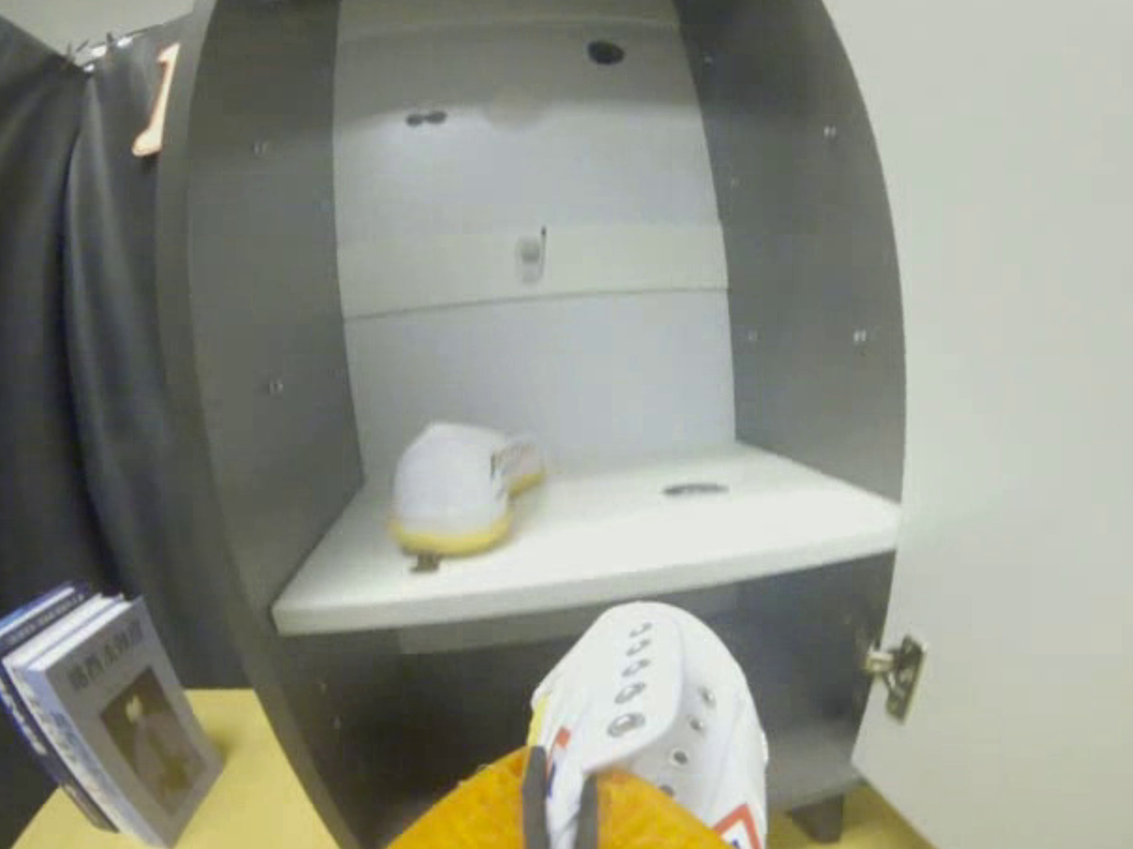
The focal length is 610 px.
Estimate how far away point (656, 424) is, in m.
0.553
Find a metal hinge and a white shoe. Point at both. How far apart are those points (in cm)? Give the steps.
Metal hinge: pixel (890, 664), depth ≈ 31.5 cm
White shoe: pixel (465, 467), depth ≈ 31.0 cm
Difference across the image ≈ 27.4 cm
Depth difference = 31.5 - 31.0 = 0.5 cm
Total distance = √(difference across the image² + depth difference²) = √(27.4² + 0.5²) = 27.4 cm
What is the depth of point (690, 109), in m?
0.468
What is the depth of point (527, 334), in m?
0.511
